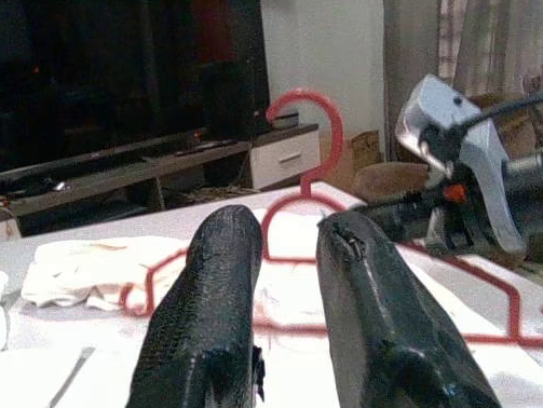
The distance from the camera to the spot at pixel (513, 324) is 0.34 m.
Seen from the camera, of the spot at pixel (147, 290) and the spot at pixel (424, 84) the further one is the spot at pixel (147, 290).
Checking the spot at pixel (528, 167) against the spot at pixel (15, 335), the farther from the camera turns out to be the spot at pixel (15, 335).
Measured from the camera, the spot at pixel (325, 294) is 0.09 m away.
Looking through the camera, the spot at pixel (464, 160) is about 0.26 m away.
